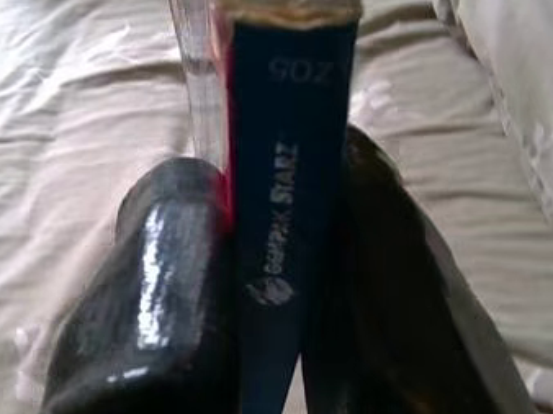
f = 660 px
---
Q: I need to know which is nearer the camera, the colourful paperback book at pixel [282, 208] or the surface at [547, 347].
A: The colourful paperback book at pixel [282, 208], I think.
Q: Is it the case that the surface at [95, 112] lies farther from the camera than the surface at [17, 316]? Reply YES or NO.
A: YES
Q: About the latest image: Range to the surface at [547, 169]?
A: That's 45.6 cm.
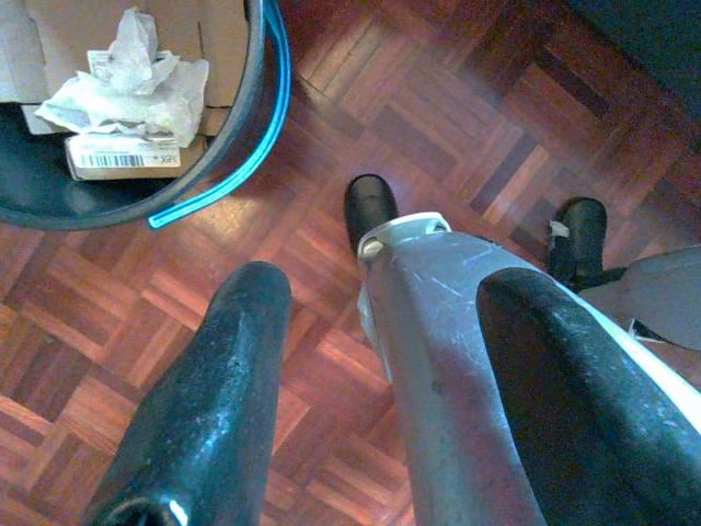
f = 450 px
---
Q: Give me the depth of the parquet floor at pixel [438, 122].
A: 59.0 cm.
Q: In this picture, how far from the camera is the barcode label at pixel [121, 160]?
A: Looks like 41.2 cm.
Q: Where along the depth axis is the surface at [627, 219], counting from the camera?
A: Close to 62.6 cm.
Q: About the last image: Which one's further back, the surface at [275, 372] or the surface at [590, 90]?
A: The farther one is the surface at [590, 90].
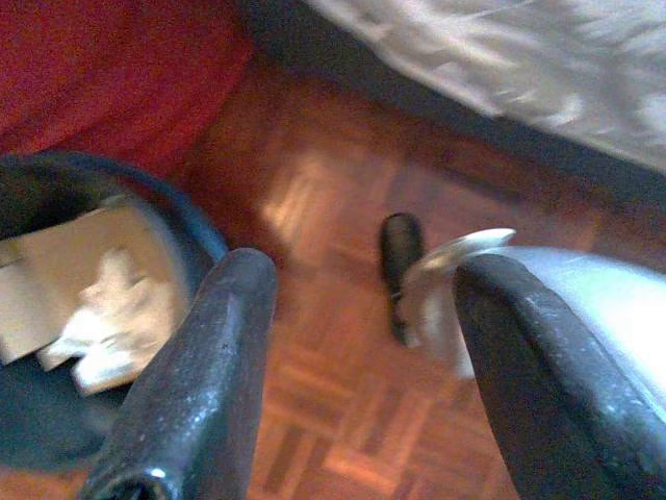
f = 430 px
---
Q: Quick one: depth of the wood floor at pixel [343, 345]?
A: Roughly 66.3 cm.
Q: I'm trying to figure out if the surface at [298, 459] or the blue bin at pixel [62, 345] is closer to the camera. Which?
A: Pretty sure it's the blue bin at pixel [62, 345].
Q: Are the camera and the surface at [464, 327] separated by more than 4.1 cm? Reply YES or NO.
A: YES
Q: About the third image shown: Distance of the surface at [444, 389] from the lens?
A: The camera is 65.9 cm from the surface at [444, 389].
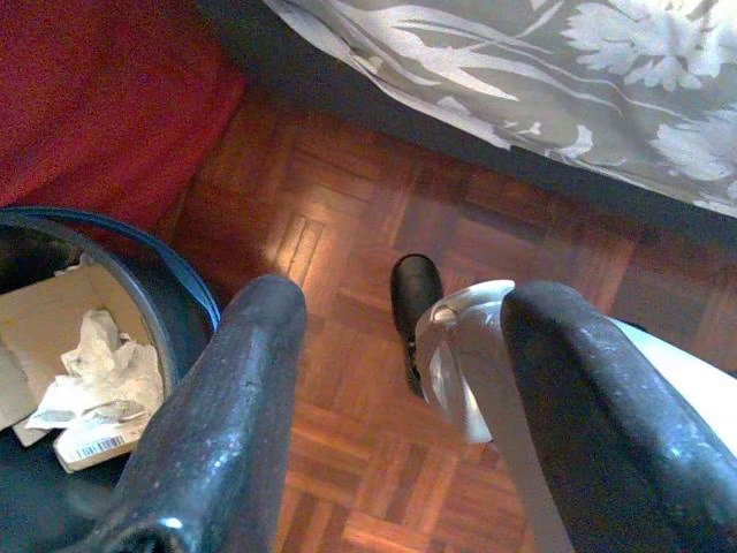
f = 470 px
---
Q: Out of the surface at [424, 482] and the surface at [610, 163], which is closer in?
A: The surface at [610, 163].
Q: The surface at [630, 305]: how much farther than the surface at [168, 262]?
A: 19.6 cm, approximately.
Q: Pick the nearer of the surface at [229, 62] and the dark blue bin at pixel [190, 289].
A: The dark blue bin at pixel [190, 289] is closer.
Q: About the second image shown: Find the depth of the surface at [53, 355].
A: The surface at [53, 355] sits about 63.0 cm away.
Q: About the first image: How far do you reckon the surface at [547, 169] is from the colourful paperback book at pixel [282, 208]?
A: Somewhere around 43.1 cm.
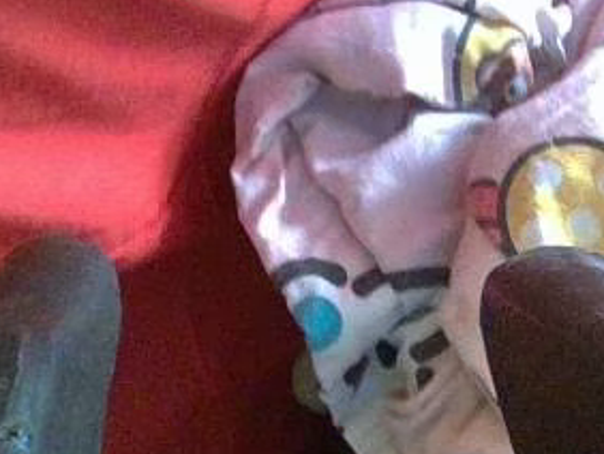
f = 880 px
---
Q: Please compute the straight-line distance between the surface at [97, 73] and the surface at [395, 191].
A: I'd say 15.8 cm.
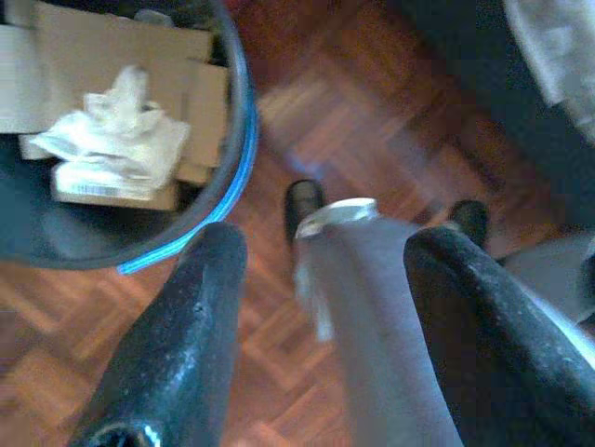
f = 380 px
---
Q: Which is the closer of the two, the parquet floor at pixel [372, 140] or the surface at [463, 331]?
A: Going with the surface at [463, 331].
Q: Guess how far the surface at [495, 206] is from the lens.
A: Close to 63.0 cm.
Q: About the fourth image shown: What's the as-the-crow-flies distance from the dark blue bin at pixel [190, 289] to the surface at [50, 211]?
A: I get 13.6 cm.
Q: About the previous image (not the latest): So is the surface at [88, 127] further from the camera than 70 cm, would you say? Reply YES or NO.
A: NO
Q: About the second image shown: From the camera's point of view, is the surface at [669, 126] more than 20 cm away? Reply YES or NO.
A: YES
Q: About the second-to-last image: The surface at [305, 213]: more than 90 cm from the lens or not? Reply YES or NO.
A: NO
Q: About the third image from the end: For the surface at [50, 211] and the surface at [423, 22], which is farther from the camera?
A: The surface at [50, 211] is further away.
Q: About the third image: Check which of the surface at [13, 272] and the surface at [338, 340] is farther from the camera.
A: The surface at [338, 340], I'd say.
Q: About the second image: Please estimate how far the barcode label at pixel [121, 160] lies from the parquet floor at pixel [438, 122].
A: That's roughly 39.0 cm.
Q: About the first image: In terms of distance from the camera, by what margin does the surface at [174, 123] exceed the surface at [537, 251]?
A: Around 15.4 cm, I think.
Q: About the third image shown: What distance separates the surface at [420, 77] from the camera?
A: About 44.2 cm.
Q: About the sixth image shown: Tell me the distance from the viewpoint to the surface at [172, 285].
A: It's 6.8 cm away.
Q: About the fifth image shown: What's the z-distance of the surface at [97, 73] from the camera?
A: It's about 28.0 cm away.
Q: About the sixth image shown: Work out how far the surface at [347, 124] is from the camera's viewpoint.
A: 59.2 cm or so.
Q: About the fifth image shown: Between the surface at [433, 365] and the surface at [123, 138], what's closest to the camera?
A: Pretty sure it's the surface at [123, 138].
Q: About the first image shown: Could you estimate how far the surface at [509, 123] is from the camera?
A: Approximately 52.2 cm.
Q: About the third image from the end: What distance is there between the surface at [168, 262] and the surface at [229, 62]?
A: roughly 27.3 cm
